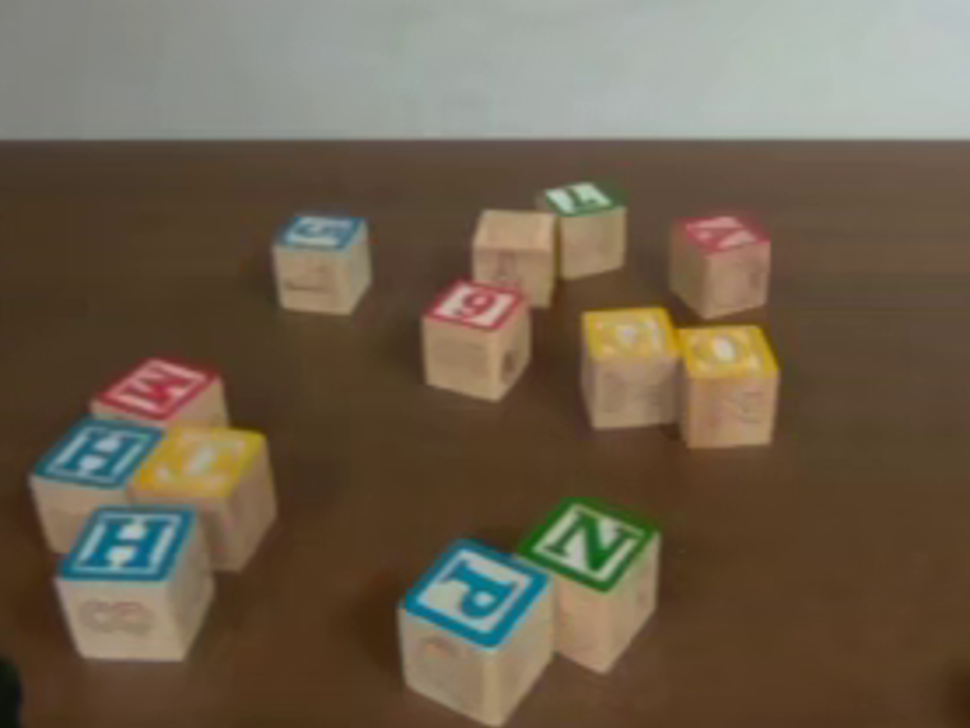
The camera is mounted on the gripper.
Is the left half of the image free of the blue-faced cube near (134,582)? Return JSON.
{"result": "no"}
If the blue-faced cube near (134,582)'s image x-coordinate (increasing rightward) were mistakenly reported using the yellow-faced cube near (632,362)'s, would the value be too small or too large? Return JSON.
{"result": "too large"}
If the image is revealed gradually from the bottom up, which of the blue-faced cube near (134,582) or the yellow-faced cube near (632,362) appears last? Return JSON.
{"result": "the yellow-faced cube"}
